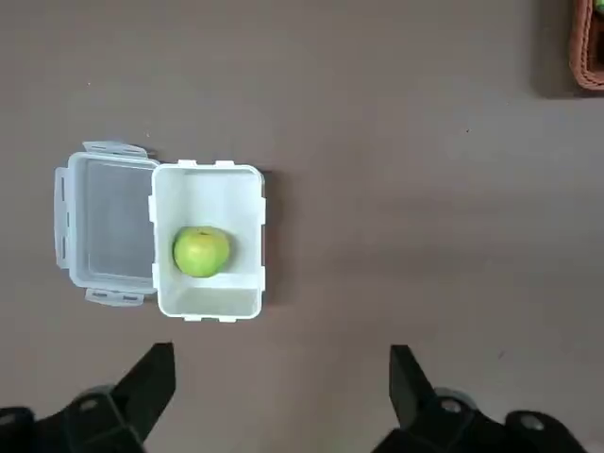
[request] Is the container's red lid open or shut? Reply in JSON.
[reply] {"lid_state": "open", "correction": "the lid is not red; it is translucent and greyish"}
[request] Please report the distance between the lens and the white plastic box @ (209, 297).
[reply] 588 millimeters
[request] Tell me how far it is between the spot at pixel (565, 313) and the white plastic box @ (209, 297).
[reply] 602 millimeters
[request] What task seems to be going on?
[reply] A robot seems to be packing a green apple into a lunch box, or taking it out.
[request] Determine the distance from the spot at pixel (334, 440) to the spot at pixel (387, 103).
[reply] 597 millimeters
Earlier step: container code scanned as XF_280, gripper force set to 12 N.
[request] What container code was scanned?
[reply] XF_280
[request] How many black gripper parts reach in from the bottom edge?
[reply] Two black gripper parts reach in from the bottom edge.
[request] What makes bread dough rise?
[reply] Usually yeast
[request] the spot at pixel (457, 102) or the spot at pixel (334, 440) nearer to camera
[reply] the spot at pixel (457, 102)
